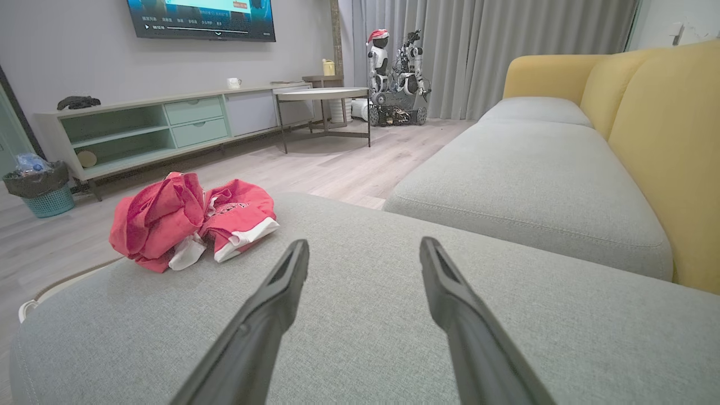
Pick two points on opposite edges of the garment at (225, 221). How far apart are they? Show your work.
Actual size ≈ 13.4 cm
Edge pixels: (202, 236), (268, 195)
Size in pixels = √((268 - 202)² + (236 - 195)²) = 78 px
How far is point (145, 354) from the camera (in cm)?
26.5
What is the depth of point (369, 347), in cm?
24.7
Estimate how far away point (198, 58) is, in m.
2.169
